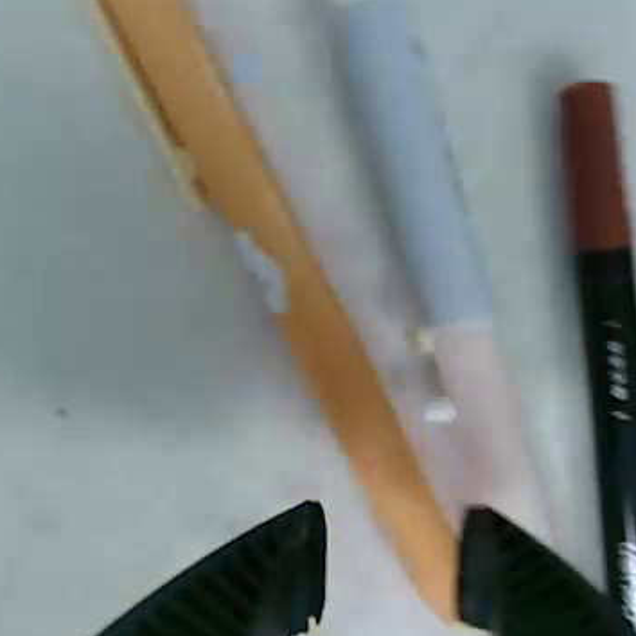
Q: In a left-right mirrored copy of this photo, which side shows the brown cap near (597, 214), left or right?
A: left
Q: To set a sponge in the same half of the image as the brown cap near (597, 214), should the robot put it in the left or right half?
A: right
